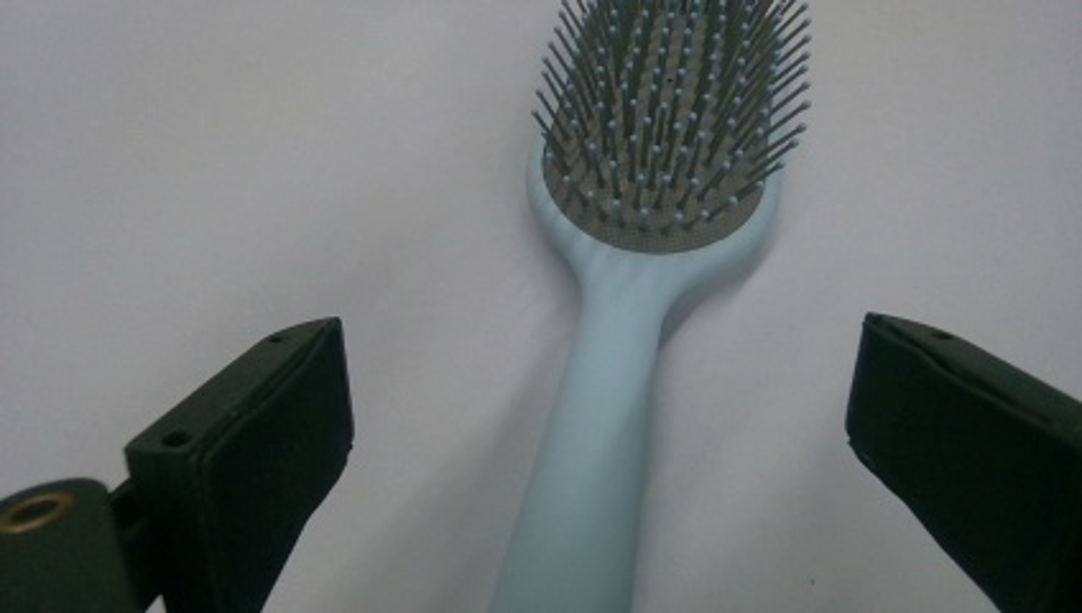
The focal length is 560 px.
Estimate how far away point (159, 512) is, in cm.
5.6
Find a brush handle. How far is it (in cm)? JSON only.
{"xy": [570, 563], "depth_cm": 11.6}
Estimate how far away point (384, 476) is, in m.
0.142
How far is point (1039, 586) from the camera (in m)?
0.064
